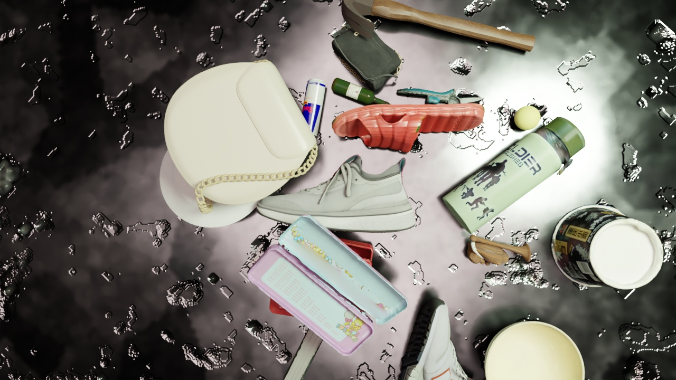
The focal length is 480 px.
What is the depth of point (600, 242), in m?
0.70
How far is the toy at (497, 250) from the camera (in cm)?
80.2
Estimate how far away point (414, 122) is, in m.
0.75
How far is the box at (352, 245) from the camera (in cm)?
80.5
